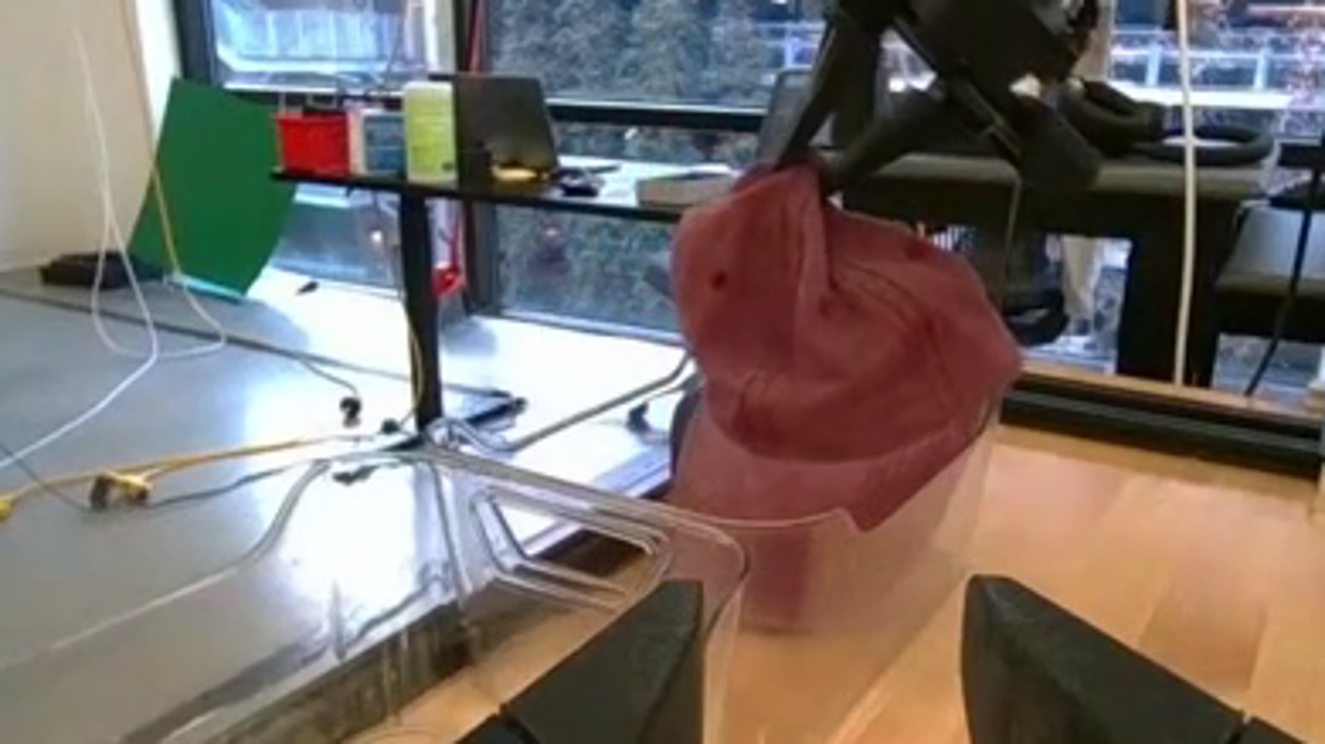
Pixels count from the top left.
### What's the depth of the cloth at column 854, row 351 in this frame? Reply in plain English.
The cloth at column 854, row 351 lies at roughly 45.4 centimeters from the camera.

### Check whether the width of the cloth at column 854, row 351 is under 8 centimeters. (yes/no)
no

